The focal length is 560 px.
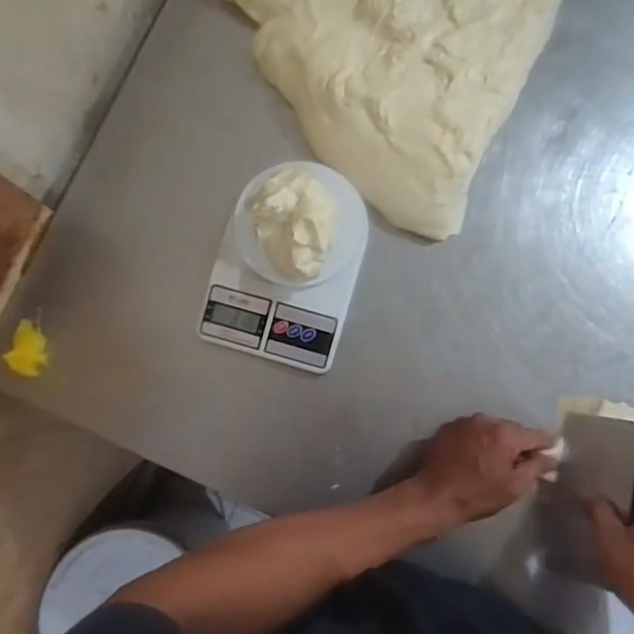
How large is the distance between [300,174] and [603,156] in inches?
13.81

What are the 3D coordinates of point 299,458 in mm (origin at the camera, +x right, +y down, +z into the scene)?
(-16, 152, 603)

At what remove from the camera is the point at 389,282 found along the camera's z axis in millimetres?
607

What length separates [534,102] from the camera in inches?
25.40

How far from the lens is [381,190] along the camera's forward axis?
60.4 centimetres

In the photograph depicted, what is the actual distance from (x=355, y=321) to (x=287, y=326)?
0.07m

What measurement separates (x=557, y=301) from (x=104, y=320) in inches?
19.97

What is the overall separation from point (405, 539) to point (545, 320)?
0.29 meters

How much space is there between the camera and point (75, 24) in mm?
629

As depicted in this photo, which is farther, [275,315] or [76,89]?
[76,89]

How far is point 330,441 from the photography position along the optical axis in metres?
0.60

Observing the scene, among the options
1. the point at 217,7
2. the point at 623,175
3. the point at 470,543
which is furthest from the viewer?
the point at 217,7

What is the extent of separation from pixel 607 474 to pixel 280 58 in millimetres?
540

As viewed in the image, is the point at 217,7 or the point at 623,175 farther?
the point at 217,7

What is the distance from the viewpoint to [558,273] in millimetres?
598

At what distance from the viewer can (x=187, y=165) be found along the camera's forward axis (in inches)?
26.77

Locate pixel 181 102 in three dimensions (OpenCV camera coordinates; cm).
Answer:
(-15.6, -25.2, 67.5)

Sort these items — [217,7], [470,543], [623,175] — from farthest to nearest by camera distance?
[217,7], [623,175], [470,543]

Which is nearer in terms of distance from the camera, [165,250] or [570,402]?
[570,402]

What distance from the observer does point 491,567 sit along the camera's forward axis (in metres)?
0.56

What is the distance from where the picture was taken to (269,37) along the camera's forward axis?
0.64 m

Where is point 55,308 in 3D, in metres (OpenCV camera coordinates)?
(-0.291, -0.009, 0.652)

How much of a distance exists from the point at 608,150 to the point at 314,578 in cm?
55.2
